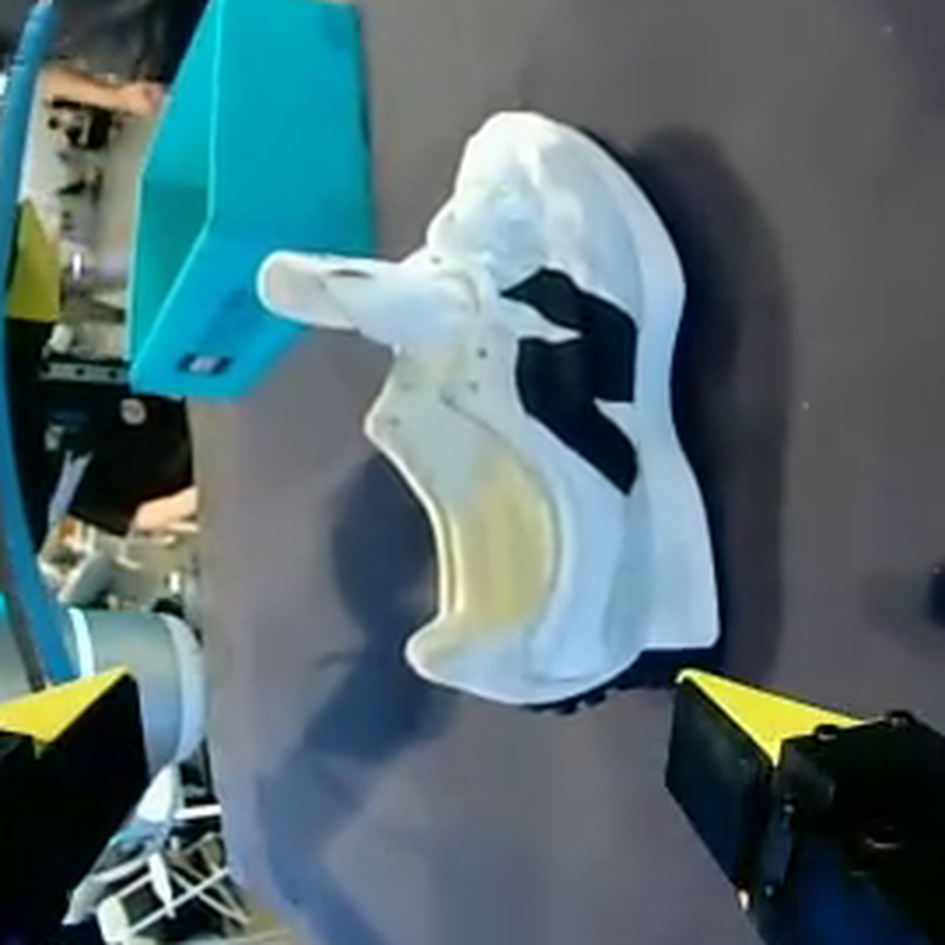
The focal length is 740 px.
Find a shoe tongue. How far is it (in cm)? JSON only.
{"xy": [411, 306], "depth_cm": 27.4}
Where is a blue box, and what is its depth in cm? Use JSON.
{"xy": [257, 169], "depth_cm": 54.5}
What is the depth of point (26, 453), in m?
0.259
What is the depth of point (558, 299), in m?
0.303
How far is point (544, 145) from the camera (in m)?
0.332
